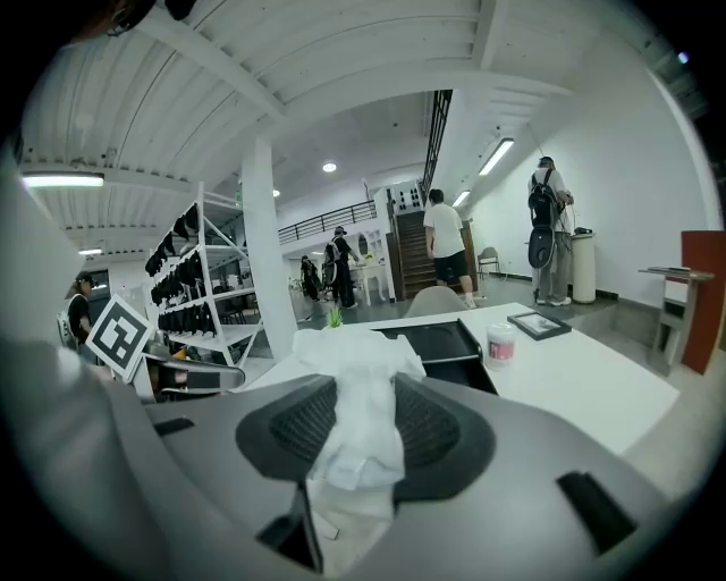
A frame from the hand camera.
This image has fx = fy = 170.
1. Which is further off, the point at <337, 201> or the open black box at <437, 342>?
The point at <337, 201>.
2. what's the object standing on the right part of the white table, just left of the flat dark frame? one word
Cup
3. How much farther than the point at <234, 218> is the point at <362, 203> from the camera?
5.60 metres.
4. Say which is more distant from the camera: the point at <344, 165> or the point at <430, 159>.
The point at <344, 165>.
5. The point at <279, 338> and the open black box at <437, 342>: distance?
1.67 metres.
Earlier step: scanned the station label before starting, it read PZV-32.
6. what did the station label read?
PZV-32
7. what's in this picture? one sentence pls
A fisheye view from a gripper holding a crumpled white tissue or cloth over a white table, with people, shelves and a staircase in the large white room behind.
